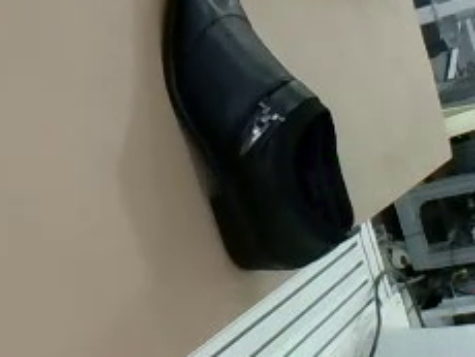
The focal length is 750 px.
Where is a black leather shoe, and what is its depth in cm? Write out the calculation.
Position in the image: (261, 133)
Edge pixels: (187, 131), (307, 86)
Apparent size = sqrt((307 - 187)^2 + (131 - 86)^2) = 128 px
Real size ≈ 10.2 cm
Depth = focal length * real size / apparent size = 750 * 10.2 / 128 = 59.8 cm
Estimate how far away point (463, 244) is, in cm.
277.3
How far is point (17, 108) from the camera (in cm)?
45.0
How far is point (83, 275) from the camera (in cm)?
47.7
